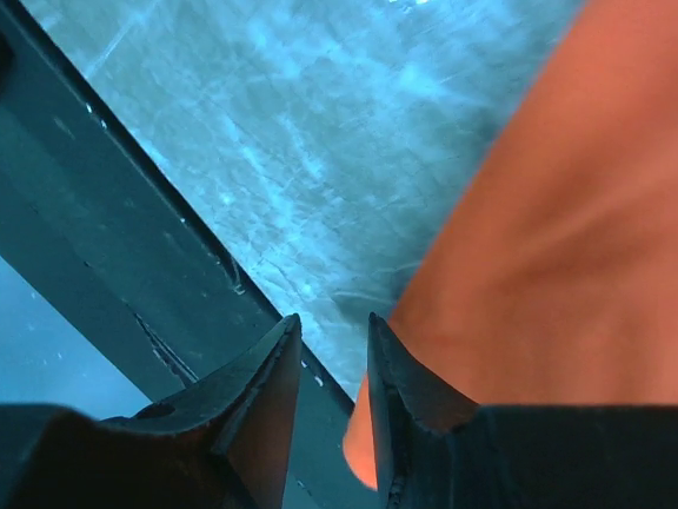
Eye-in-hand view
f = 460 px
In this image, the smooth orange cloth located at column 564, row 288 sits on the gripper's right.
